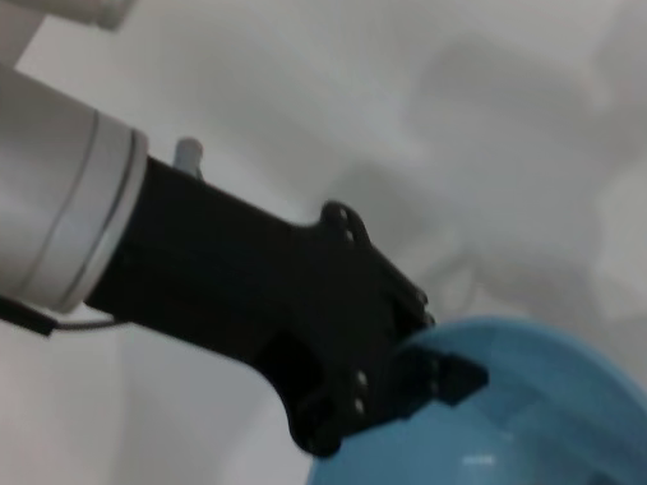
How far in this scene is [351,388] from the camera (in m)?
0.243

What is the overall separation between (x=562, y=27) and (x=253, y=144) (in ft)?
0.653

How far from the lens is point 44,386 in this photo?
1.725 ft

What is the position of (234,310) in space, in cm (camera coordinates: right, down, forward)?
(-2.7, 2.0, 23.2)

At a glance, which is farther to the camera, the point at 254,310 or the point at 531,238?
the point at 531,238

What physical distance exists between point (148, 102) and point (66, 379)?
0.664 feet

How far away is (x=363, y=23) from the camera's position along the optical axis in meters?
0.473

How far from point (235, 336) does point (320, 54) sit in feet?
0.945

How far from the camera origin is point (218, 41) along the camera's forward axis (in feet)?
1.782

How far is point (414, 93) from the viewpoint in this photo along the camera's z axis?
434mm

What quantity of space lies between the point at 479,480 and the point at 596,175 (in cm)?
14.9

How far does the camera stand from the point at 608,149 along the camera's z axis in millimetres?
361

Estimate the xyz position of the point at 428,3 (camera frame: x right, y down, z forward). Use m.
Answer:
(0.061, -0.140, 0.449)

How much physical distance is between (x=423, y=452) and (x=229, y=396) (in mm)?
152

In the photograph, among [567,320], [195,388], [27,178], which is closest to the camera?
[27,178]

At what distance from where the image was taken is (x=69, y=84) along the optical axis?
2.065 ft

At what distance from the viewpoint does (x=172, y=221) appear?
0.730ft

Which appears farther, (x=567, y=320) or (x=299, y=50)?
(x=299, y=50)

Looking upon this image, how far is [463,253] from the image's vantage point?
1.262 ft

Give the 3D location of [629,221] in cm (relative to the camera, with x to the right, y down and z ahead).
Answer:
(13.7, -0.9, 34.5)

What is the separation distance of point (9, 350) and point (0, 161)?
0.398 metres

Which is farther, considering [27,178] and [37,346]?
[37,346]

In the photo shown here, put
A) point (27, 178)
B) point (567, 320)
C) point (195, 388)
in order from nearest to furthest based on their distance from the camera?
point (27, 178), point (567, 320), point (195, 388)
